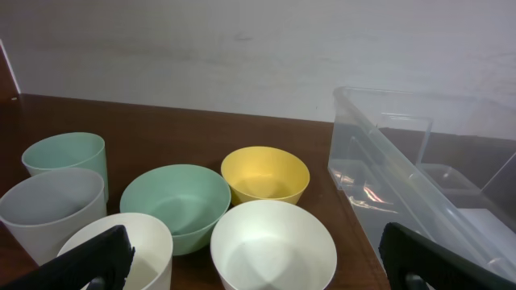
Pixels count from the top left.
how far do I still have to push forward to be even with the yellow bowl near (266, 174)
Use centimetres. approx. 27.7 centimetres
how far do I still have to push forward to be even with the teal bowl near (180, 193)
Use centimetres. approx. 21.3 centimetres
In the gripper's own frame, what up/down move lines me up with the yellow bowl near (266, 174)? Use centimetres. down: 14.8 centimetres
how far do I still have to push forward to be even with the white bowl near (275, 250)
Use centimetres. approx. 13.7 centimetres
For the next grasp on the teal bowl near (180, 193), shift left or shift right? left
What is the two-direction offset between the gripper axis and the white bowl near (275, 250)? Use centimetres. right: 1.9 centimetres; down: 15.9 centimetres
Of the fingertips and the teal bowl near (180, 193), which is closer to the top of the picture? the teal bowl near (180, 193)
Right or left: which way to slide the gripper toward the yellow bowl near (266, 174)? right
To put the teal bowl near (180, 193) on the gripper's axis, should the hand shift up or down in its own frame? down
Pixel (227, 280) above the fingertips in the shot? no
